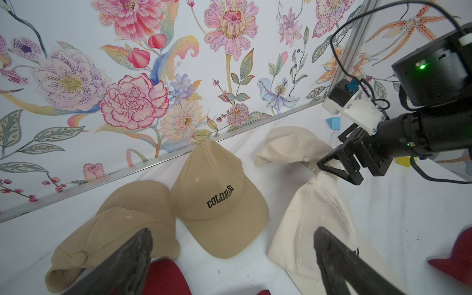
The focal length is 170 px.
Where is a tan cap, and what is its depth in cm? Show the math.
Position in the image: (218, 203)
Edges: (185, 162), (253, 240)
Apparent span = sqrt((253 - 185)^2 + (240 - 162)^2) = 103 px
Real span: about 19.9 cm
Distance from the camera = focal length * real span / apparent span = 170 * 19.9 / 103 = 32.8 cm
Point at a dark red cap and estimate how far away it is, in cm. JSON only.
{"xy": [166, 282], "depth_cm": 26.6}
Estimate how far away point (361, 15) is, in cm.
56.5
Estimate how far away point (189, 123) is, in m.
0.50
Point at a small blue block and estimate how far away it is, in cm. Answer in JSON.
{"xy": [333, 121], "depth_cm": 56.9}
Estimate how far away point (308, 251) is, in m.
0.28
